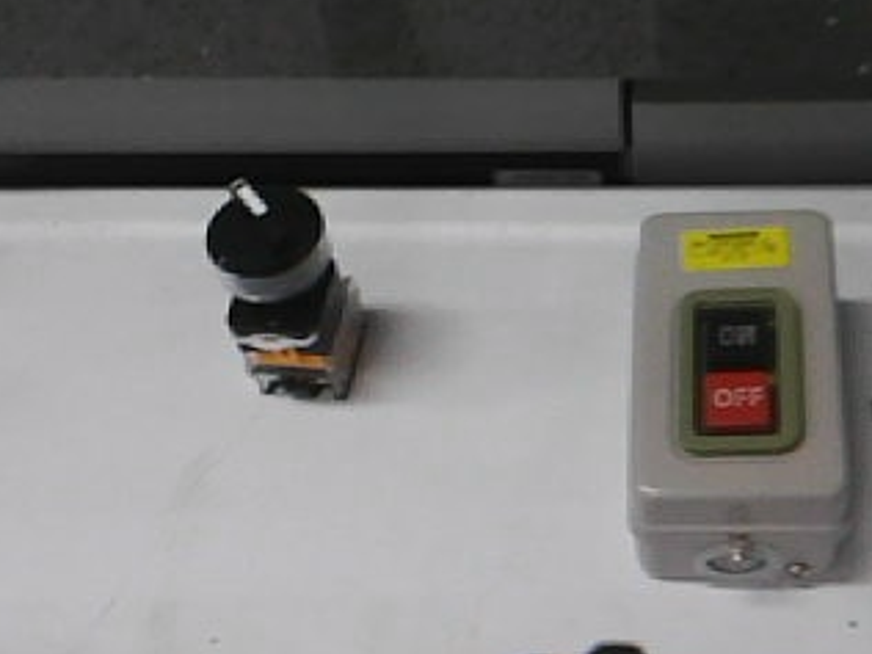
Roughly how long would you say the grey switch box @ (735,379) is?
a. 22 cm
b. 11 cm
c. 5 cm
b.
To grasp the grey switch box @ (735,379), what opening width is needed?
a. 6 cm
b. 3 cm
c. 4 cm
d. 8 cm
a.
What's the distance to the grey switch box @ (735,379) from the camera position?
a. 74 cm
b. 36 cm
b.
